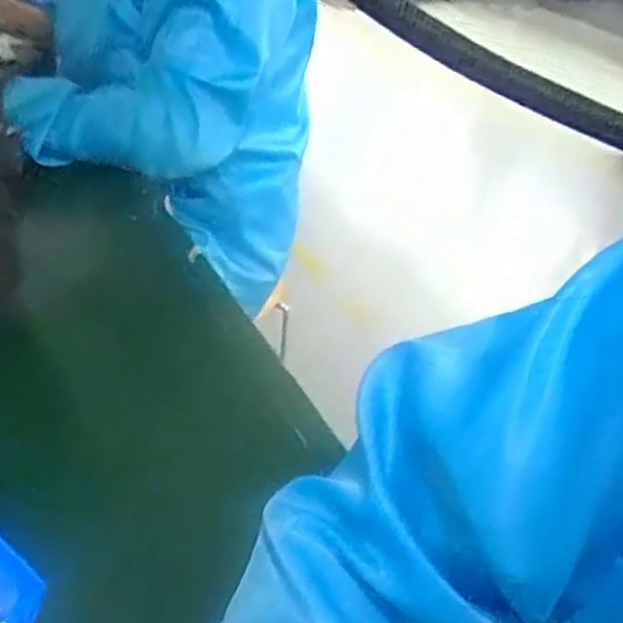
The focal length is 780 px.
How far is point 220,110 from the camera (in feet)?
2.640

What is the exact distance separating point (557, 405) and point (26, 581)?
0.251 meters

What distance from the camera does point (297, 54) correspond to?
91.6 cm

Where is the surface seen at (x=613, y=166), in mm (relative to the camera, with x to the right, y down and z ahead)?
(937, -446, 2558)

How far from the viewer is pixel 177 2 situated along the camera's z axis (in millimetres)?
775

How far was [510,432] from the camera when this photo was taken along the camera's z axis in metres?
0.285

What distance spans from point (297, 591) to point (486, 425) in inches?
4.18

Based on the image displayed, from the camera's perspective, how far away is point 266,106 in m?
0.921

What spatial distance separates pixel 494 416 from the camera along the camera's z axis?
0.292 metres

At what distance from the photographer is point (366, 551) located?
33.0 cm

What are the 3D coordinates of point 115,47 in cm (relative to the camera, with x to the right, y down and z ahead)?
(-22.3, -29.4, 88.2)

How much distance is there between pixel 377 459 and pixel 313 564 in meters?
0.055

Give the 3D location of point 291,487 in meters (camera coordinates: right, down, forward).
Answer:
(-0.011, 0.087, 0.374)

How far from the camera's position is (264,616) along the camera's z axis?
1.060ft

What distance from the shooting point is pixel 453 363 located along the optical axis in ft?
1.091

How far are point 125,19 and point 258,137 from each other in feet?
0.643
